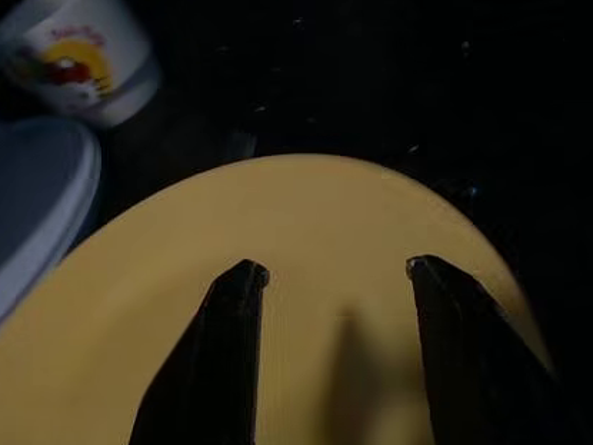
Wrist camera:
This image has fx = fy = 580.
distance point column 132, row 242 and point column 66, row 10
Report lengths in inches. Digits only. 6.5
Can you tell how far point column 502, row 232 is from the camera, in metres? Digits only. 0.204
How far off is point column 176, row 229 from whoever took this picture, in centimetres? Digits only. 23.8
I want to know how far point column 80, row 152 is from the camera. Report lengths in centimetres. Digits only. 34.0
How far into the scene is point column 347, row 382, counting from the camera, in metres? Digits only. 0.170
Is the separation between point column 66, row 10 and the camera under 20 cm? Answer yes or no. No
